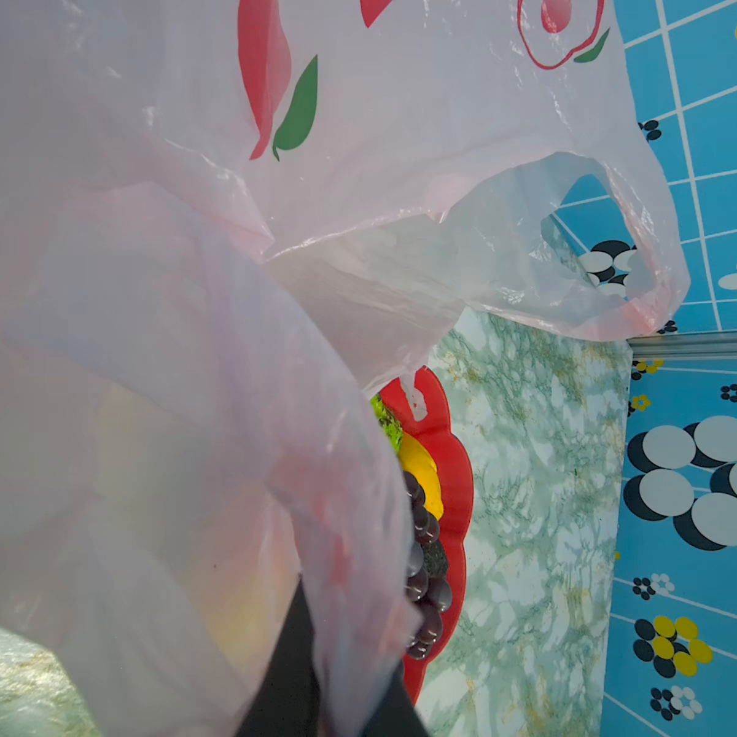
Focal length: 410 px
Input: Determine whether the red dish seen at column 433, row 428 is within 520 mm of the end-effector fingertips. Return a boolean.
Output: true
